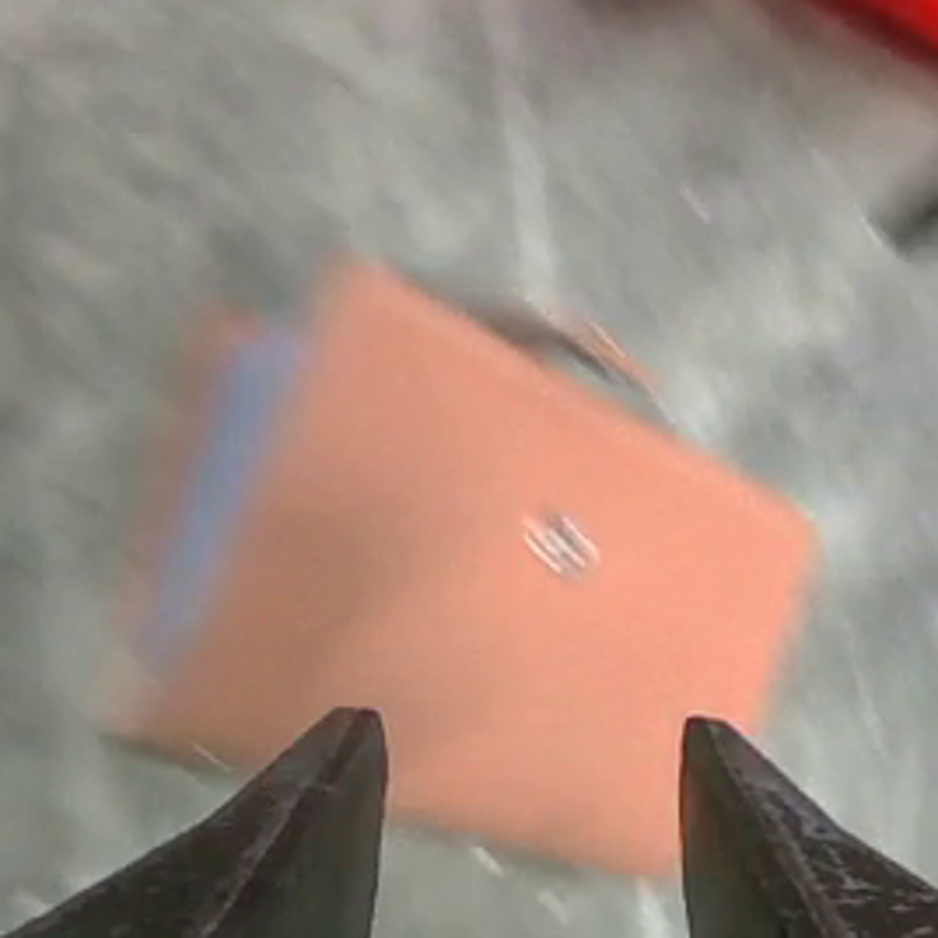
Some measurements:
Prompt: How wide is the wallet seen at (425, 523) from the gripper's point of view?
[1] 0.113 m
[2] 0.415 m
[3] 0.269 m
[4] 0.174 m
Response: 1

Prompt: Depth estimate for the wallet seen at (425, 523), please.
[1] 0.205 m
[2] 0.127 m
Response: 1

